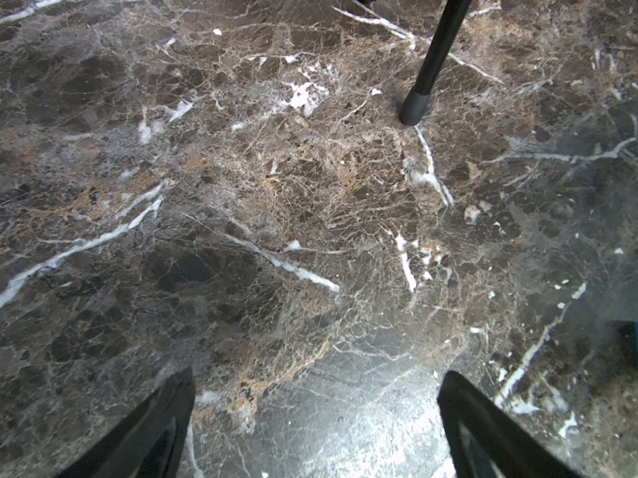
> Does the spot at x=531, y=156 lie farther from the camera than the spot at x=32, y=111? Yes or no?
yes
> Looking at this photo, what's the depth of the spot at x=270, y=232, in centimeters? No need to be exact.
18 centimeters
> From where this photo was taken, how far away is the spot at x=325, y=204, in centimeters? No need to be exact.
20 centimeters
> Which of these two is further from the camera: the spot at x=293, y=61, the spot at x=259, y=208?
the spot at x=293, y=61
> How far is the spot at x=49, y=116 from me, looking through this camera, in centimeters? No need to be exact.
17 centimeters
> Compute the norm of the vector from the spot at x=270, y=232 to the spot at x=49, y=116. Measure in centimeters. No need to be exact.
17 centimeters
